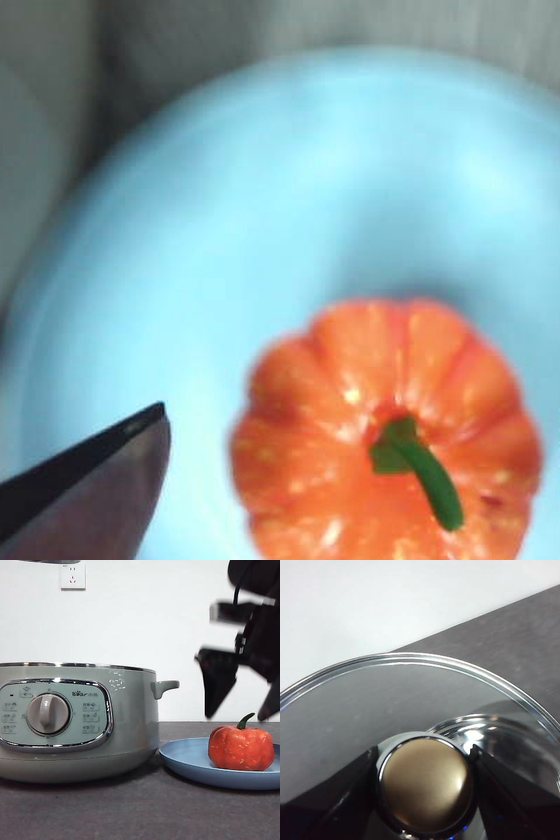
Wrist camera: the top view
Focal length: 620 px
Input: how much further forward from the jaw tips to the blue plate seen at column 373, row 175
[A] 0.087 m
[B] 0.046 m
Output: [A]
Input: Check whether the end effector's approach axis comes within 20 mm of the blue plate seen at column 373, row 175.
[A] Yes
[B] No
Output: [B]
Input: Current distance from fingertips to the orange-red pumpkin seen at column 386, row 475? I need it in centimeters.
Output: 1.5 cm
